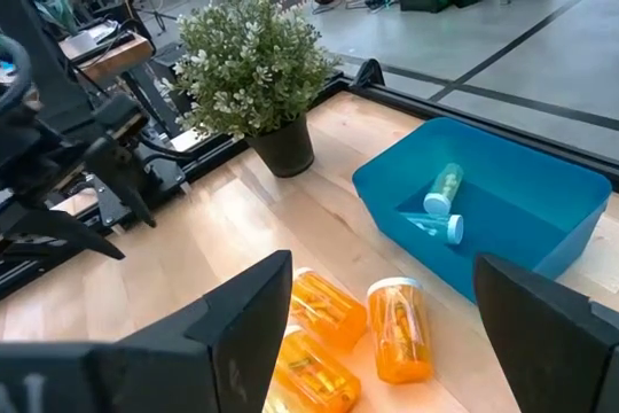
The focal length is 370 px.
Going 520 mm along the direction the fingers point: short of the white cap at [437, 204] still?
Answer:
no
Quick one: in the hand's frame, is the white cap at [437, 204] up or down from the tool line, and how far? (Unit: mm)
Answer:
down: 76 mm
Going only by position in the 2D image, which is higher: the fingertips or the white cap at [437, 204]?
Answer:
the white cap at [437, 204]
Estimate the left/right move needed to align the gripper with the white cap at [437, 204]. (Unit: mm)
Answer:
right: 74 mm
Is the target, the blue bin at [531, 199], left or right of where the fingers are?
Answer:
right
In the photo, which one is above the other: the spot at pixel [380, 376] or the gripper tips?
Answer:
the gripper tips
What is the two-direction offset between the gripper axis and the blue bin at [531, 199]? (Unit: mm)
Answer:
right: 158 mm / down: 63 mm
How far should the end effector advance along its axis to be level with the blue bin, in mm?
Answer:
232 mm
